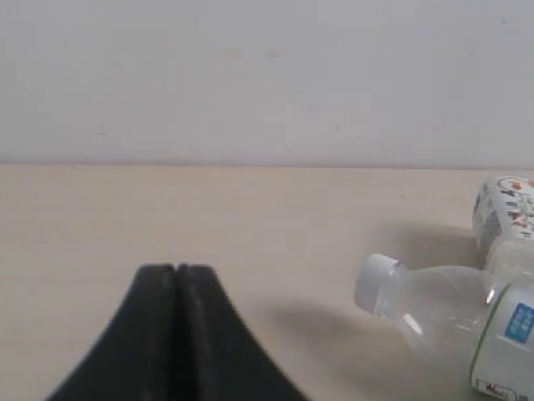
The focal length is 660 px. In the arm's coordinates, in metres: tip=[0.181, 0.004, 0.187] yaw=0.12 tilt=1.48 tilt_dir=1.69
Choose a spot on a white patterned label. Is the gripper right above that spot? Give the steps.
White patterned label: at (523, 225)
Where the gripper would land: below the picture
Gap right in the picture ≈ 0.246 m
Gap up in the picture ≈ 0.299 m
Picture right, in the arm's axes = (cos(yaw), sin(yaw)) = (cos(0.12), sin(0.12)) = (0.993, 0.120)
Picture up, in the arm's axes = (-sin(yaw), cos(yaw)) = (-0.120, 0.993)
Move = gap right × picture right + gap up × picture up = 0.246 × (0.993, 0.120) + 0.299 × (-0.120, 0.993) = (0.208, 0.326) m
New position = tip + move = (0.181, 0.004) + (0.208, 0.326) = (0.389, 0.330) m
Length of the move = √(0.208² + 0.326²) = 0.387 m
Lined up (within 0.02 m)? 0.387 ≥ 0.02, so no
